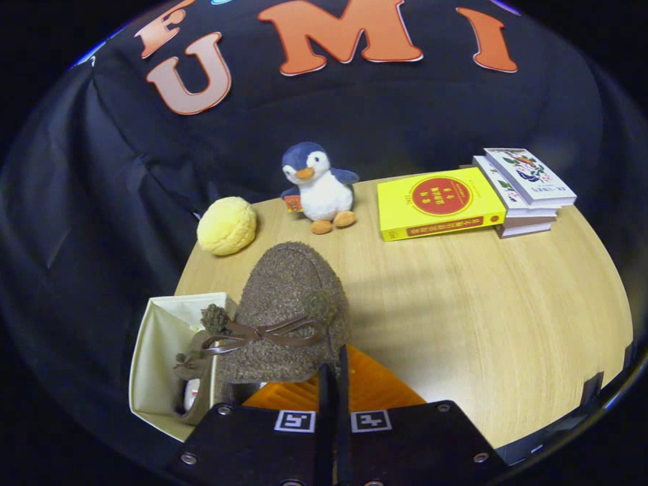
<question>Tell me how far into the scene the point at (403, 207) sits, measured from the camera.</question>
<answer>48.6cm.</answer>
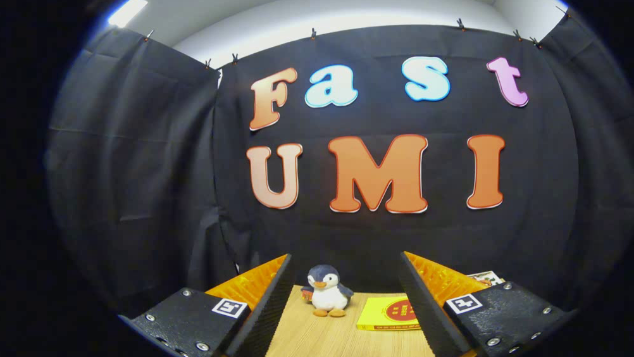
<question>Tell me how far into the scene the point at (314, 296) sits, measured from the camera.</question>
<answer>57.5cm.</answer>
